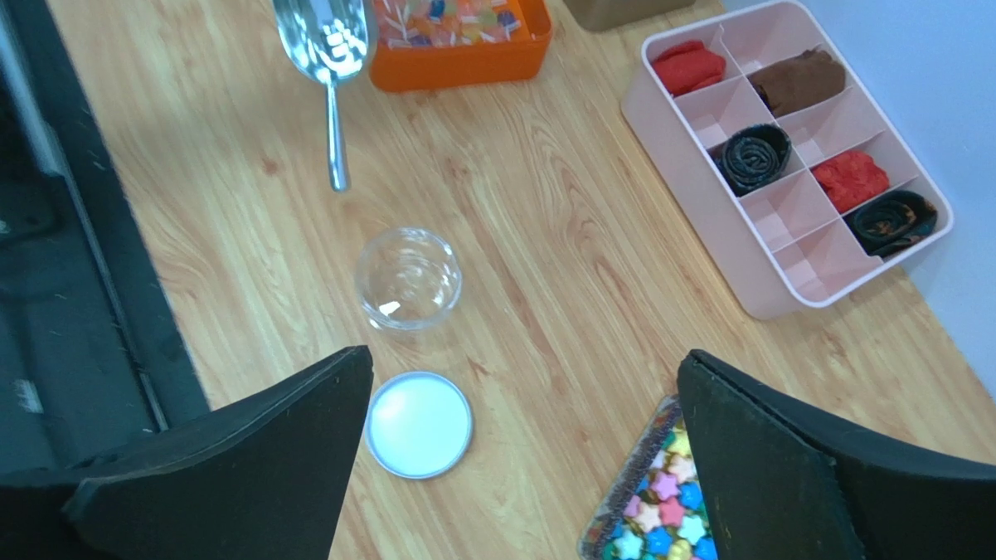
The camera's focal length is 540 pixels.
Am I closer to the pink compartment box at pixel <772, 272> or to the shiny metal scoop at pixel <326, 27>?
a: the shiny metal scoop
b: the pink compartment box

a

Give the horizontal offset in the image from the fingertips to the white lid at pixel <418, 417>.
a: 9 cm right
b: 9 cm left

b

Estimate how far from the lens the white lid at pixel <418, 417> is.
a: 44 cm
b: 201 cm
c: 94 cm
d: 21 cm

a

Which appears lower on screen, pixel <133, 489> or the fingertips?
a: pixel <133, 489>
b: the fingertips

a

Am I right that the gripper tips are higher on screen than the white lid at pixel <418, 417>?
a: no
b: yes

b

